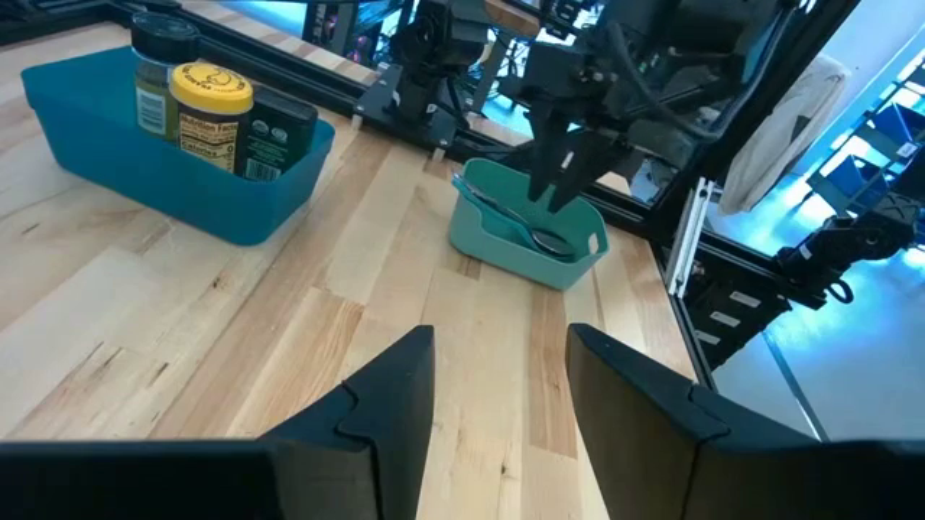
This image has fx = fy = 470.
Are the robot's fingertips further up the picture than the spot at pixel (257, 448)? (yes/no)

yes

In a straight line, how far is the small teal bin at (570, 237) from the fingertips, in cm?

about 42.8 centimeters

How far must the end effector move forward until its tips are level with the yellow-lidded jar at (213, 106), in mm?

about 223 millimeters

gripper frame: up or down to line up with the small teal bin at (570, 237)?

down

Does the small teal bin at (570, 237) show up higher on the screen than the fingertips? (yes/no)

yes

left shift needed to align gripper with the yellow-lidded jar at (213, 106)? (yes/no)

yes

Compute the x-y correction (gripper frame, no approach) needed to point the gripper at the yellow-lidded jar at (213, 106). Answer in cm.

left 17.6 centimeters and up 4.9 centimeters

